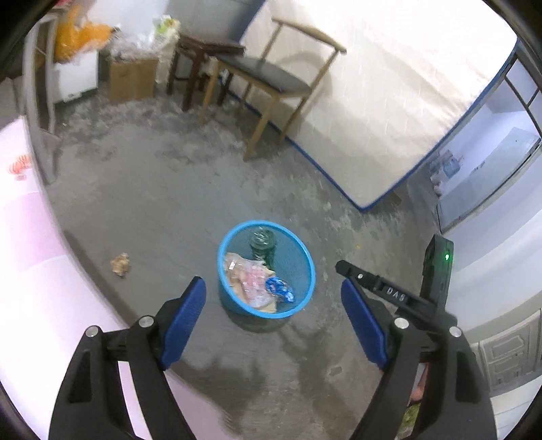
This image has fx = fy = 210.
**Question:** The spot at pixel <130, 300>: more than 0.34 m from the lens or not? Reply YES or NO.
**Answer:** YES

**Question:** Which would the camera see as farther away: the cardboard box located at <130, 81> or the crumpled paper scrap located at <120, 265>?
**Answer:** the cardboard box

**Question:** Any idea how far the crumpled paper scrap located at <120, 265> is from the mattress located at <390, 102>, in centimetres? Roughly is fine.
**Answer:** 129 cm

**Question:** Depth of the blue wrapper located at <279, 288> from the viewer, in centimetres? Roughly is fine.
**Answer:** 48 cm

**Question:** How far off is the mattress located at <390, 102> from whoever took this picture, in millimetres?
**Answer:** 765 mm

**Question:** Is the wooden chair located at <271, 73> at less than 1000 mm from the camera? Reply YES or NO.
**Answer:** YES

